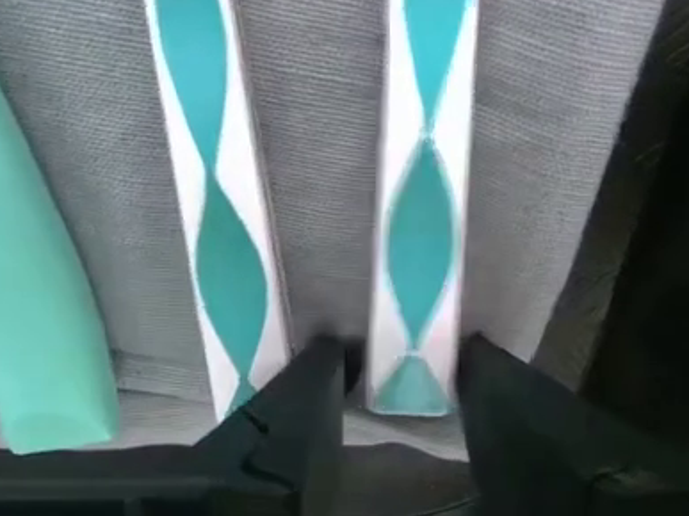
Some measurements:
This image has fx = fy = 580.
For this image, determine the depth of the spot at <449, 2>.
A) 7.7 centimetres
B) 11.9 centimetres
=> A
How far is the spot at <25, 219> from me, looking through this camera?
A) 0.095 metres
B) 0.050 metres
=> A
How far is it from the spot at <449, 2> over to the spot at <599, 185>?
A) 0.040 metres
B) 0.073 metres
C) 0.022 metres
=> A
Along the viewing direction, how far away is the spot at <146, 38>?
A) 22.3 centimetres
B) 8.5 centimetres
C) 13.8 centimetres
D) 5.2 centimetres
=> B
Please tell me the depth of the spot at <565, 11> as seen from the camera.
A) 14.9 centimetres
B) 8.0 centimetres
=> B
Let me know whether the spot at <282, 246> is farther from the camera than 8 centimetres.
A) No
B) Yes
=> B
